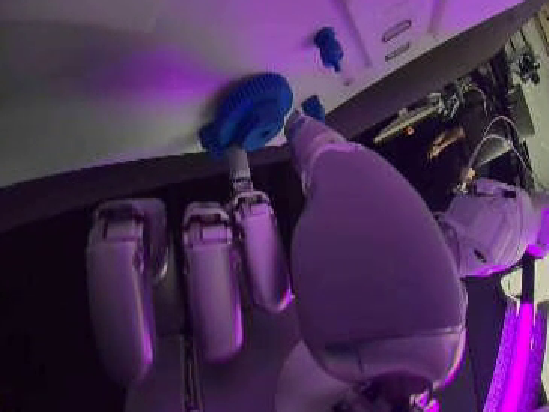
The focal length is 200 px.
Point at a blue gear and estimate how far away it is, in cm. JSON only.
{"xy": [254, 112], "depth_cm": 12.5}
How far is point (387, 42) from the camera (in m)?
0.131
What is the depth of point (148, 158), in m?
0.144
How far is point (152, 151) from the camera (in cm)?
13.7
